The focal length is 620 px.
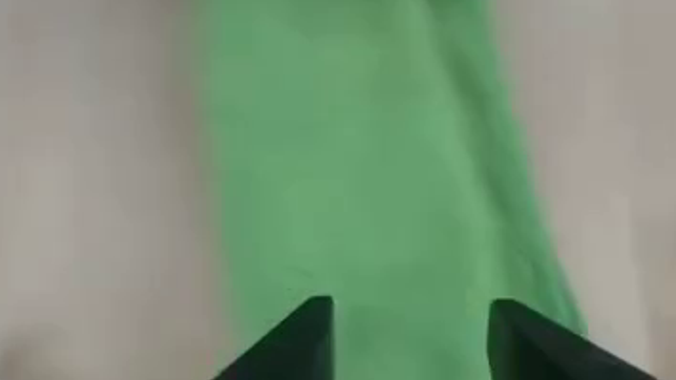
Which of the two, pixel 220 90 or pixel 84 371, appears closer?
pixel 84 371

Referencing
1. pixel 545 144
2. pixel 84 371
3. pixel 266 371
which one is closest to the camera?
pixel 266 371

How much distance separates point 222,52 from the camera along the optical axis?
0.20 metres

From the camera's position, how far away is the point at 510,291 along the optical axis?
0.577 feet

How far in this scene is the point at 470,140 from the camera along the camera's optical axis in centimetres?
19.3

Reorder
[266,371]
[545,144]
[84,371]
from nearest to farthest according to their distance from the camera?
[266,371] → [84,371] → [545,144]

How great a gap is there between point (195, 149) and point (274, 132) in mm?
24

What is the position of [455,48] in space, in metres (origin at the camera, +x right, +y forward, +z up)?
(0.038, 0.203, 0.045)

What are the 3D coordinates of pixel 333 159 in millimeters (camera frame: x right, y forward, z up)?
(-1, 188, 9)

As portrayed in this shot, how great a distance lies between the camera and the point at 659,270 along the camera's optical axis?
0.592ft

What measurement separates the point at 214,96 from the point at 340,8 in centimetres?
5.0

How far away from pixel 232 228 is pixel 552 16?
12.5 centimetres

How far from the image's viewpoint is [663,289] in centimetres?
17.8

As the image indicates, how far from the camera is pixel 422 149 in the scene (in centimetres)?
19.0

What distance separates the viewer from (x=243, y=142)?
0.618 ft

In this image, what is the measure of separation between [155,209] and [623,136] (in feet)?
0.47

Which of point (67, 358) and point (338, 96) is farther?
point (338, 96)

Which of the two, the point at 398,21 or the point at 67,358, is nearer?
the point at 67,358

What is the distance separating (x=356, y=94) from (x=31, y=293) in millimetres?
111

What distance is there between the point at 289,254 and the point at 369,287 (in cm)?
2.4

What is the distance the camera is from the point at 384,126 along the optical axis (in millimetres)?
192

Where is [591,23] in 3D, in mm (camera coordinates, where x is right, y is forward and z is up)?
(83, 208, 54)

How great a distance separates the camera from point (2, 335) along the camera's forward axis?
0.17m
